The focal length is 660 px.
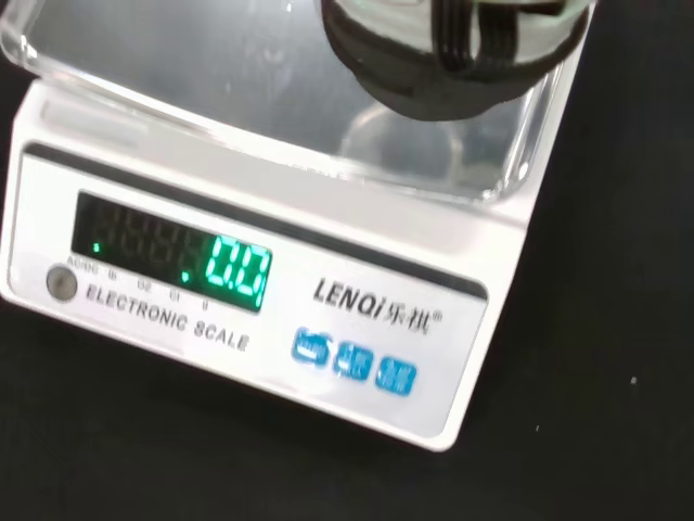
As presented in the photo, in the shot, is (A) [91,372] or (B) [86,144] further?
(A) [91,372]

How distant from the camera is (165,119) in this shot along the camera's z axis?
21.6cm

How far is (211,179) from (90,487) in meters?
0.133

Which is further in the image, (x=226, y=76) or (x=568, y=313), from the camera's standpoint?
(x=568, y=313)

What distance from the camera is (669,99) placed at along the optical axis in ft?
0.934

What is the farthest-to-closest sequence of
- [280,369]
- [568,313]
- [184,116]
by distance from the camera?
[568,313] → [280,369] → [184,116]

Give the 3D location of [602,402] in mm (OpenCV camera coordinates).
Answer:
(99, 55, 261)

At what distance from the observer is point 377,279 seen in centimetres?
22.6

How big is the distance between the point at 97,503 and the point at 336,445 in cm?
9.6

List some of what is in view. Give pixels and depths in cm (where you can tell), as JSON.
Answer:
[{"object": "beaker", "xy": [396, 147]}, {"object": "balance", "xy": [326, 309], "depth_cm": 23.3}]

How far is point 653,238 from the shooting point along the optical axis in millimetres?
273

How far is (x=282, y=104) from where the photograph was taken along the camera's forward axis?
220mm

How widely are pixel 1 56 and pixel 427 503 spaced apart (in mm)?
264

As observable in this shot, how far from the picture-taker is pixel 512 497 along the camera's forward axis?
25.6 cm

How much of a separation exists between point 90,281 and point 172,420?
0.211 ft

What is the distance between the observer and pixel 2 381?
10.70 inches

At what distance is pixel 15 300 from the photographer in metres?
0.256

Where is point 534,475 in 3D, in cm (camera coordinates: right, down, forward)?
(7.1, 8.3, 25.7)
